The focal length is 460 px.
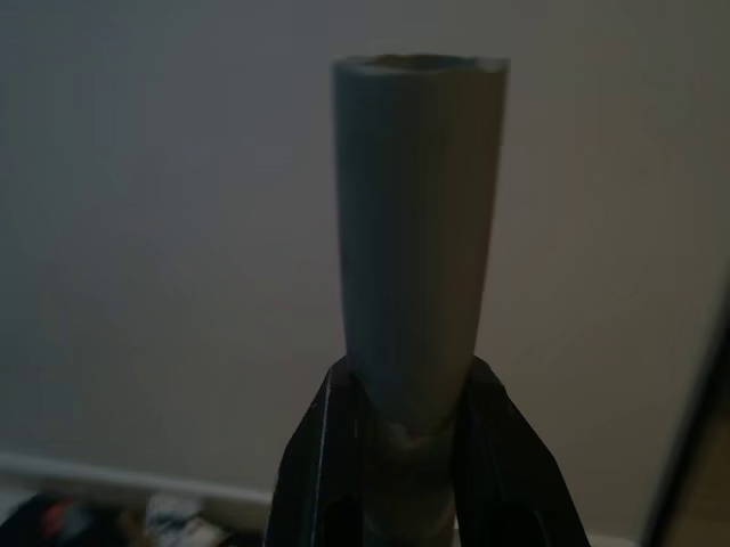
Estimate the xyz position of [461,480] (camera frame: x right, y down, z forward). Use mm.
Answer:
(18, 37, 80)

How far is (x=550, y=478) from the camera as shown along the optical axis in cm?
6.8

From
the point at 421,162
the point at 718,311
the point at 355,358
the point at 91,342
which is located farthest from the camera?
the point at 91,342

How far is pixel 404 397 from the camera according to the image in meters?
0.08

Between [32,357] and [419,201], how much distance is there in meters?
0.94

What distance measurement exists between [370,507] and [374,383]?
29mm

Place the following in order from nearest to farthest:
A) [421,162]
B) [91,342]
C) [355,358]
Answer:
1. [421,162]
2. [355,358]
3. [91,342]

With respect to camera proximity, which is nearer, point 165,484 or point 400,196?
point 400,196

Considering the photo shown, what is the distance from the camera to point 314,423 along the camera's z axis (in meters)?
0.07

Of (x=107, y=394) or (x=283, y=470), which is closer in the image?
(x=283, y=470)

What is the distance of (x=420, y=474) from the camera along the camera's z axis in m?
0.09

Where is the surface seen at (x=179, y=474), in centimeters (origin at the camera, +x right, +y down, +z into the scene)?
(-32.0, 37.2, 82.8)

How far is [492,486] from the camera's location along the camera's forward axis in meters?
0.07

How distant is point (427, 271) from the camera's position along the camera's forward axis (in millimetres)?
66

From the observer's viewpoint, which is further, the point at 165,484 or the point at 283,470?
the point at 165,484

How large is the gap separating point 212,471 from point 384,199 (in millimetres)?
868

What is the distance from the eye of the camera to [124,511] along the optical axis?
0.87m

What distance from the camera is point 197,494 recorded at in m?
0.82

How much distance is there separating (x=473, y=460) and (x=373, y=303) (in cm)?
3.0

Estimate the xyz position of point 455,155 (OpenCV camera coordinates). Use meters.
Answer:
(0.013, -0.015, 0.061)

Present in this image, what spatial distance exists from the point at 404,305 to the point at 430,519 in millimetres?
49

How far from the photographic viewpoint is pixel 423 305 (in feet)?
0.23

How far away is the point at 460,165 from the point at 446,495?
64 millimetres
